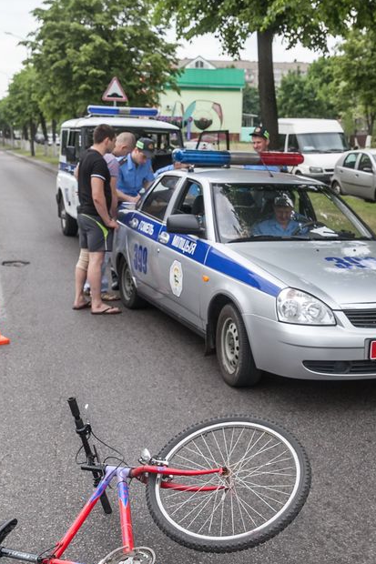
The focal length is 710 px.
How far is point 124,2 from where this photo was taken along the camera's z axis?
87.3 ft

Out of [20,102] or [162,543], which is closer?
[162,543]

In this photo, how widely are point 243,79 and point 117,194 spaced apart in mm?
76689

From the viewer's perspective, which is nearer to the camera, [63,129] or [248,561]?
[248,561]

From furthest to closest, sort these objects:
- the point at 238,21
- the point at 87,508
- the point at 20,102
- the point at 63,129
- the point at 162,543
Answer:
the point at 20,102
the point at 238,21
the point at 63,129
the point at 162,543
the point at 87,508

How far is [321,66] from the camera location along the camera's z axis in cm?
7027

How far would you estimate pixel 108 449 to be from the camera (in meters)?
4.25

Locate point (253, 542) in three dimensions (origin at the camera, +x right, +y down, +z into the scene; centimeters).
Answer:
(28, 112, 298)

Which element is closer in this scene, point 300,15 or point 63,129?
point 300,15

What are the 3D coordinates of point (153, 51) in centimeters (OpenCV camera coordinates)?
(-125, -840, 2682)

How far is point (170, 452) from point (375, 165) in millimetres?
18753

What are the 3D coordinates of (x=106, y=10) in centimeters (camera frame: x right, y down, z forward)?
(-289, -971, 2649)

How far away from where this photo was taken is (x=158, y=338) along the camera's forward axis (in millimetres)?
6916

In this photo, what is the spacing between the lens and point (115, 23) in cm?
2649

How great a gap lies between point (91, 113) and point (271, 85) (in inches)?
287

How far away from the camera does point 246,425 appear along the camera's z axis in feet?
10.7

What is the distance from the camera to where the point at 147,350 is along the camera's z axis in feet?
21.3

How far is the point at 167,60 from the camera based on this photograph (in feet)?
89.7

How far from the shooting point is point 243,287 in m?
5.21

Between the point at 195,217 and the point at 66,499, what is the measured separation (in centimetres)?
297

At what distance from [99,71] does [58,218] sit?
1011 cm

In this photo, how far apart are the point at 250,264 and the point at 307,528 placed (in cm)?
231

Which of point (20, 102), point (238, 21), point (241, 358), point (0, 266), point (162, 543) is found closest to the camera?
point (162, 543)
